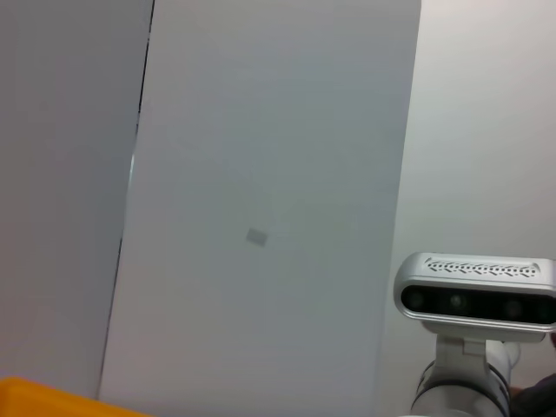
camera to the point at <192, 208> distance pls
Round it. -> Roughly 32 inches
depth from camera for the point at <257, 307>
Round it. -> Roughly 32 inches
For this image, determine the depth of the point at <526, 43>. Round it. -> Roughly 94 inches
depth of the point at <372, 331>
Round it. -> Roughly 31 inches
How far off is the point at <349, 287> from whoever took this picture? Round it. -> Roughly 31 inches
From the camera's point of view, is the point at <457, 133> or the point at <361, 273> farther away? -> The point at <457, 133>
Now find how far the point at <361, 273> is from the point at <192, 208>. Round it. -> Roughly 11 inches
